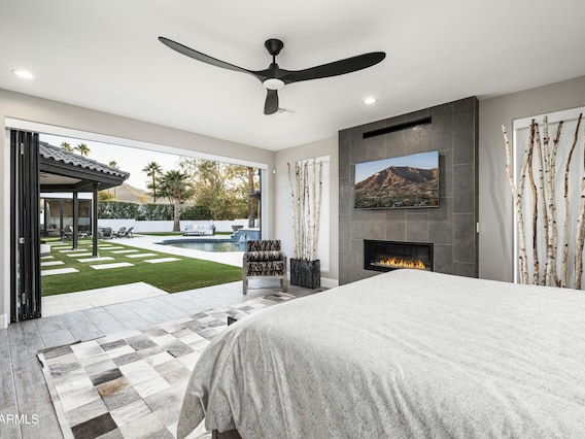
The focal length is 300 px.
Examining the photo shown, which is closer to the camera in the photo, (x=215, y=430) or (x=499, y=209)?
(x=215, y=430)

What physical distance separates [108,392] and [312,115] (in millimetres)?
3778

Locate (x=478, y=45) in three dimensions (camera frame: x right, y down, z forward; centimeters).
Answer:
(158, -148, 254)

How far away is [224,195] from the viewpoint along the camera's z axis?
58.7ft

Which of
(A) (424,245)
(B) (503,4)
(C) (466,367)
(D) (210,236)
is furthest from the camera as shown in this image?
(D) (210,236)

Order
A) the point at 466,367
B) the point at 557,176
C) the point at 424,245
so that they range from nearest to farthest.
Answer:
the point at 466,367 → the point at 557,176 → the point at 424,245

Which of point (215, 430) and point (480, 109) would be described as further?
point (480, 109)

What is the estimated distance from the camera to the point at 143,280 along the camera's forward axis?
18.7 ft

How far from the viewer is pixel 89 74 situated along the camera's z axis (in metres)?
3.06

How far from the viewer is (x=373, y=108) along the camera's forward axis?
400 centimetres

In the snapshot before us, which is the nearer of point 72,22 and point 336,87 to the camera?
point 72,22

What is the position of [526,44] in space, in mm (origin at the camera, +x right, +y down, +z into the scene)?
(1988, -1479, 2522)

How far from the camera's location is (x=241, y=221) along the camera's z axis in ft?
55.9

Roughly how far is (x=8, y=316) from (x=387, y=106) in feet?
17.0

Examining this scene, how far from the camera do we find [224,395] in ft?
4.05

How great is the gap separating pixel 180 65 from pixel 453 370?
3.17 m

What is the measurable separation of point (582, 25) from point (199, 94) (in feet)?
11.6

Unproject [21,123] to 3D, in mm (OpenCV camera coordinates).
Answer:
(-3101, -1100, 3466)

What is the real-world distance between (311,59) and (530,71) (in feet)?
7.31

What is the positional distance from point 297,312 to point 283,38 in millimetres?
2175

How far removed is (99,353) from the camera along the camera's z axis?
2.66 m

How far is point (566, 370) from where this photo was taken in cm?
88

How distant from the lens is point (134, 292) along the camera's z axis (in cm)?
488
